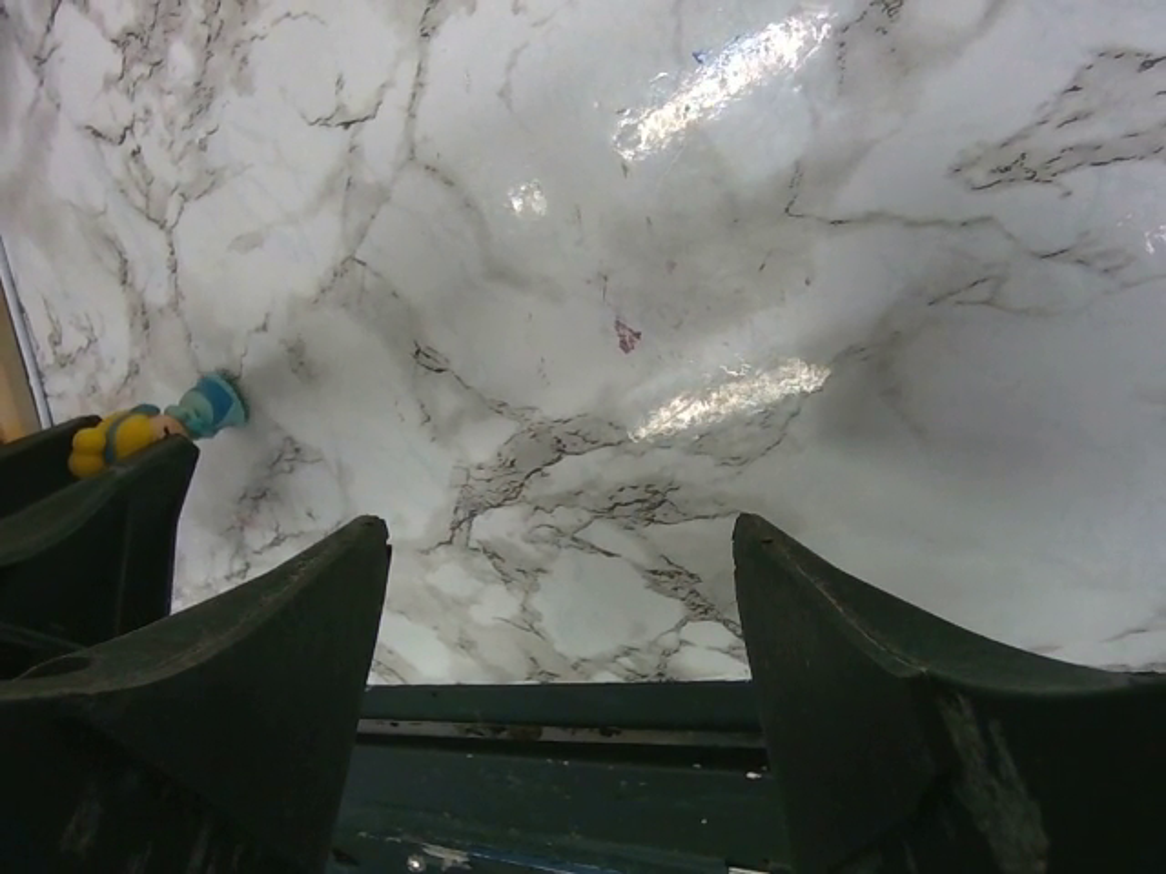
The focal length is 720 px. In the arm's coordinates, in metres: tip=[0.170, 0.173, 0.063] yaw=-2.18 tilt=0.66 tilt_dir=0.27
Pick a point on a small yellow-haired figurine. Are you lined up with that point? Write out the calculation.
Small yellow-haired figurine: pixel (212, 408)
Going straight down, the gripper lands at: (663, 438)
Offset right in the picture ~ -0.175 m
Offset up in the picture ~ -0.022 m (measured in the arm's xy plane; from this camera angle, the point appears above the landing spot)
Picture right, in the arm's axes = (cos(yaw), sin(yaw)) = (cos(-2.18), sin(-2.18)) = (-0.572, -0.820)
Picture up, in the arm's axes = (-sin(yaw), cos(yaw)) = (0.820, -0.572)
Move = offset right * picture right + offset up * picture up = -0.175 * (-0.572, -0.820) + (-0.022) * (0.820, -0.572) = (0.082, 0.156) m
Goal = tip + move = (0.170, 0.173) + (0.082, 0.156) = (0.252, 0.329) m
Length of the move = sqrt(0.082**2 + 0.156**2) = 0.176 m
Lined up (within 0.02 m)? 0.176 >= 0.02, so no
